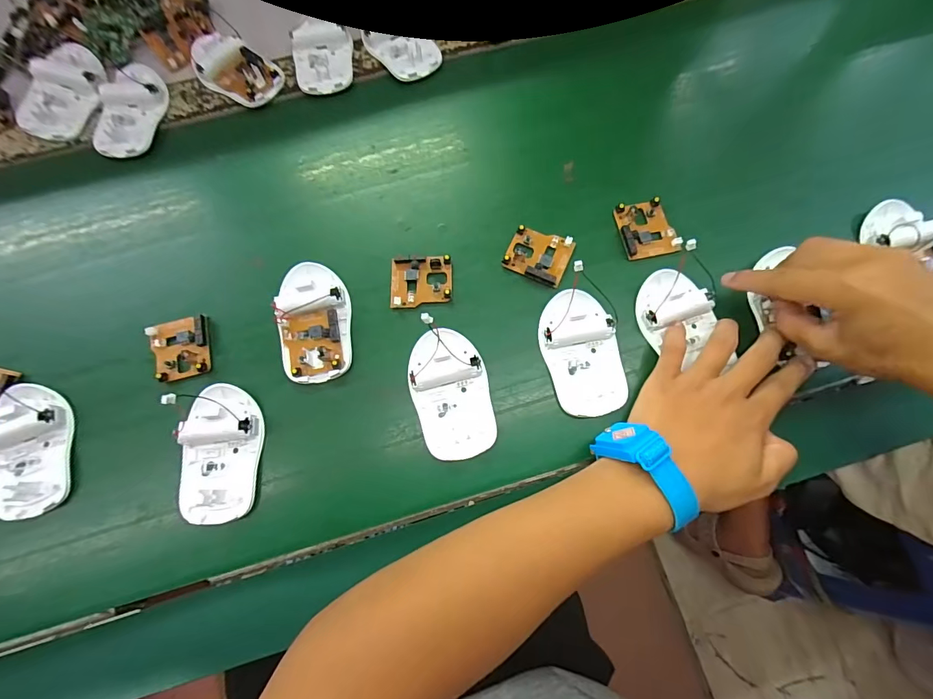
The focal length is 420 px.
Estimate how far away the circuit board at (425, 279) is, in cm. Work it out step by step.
Edge pixels: (390, 282), (453, 282)
Real size ≈ 5.1 cm
Size in pixels = 453 - 390 = 63 px
Distance = focal length · real size / size in pixels = 420 · 5.1 / 63 = 34.0 cm
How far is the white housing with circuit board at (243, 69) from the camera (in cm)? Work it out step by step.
Edge pixels: (193, 42), (272, 99)
Real size ≈ 9.3 cm
Size in pixels = √((272 - 193)² + (99 - 42)²) = 97 px
Distance = focal length · real size / size in pixels = 420 · 9.3 / 97 = 40.3 cm
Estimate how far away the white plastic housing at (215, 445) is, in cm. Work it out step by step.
Edge pixels: (220, 382), (220, 524)
Real size ≈ 10.3 cm
Size in pixels = 524 - 382 = 142 px
Distance = focal length · real size / size in pixels = 420 · 10.3 / 142 = 30.5 cm
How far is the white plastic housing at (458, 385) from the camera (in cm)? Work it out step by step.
Edge pixels: (434, 326), (460, 461)
Real size ≈ 10.3 cm
Size in pixels = √((460 - 434)² + (461 - 326)²) = 137 px
Distance = focal length · real size / size in pixels = 420 · 10.3 / 137 = 31.6 cm
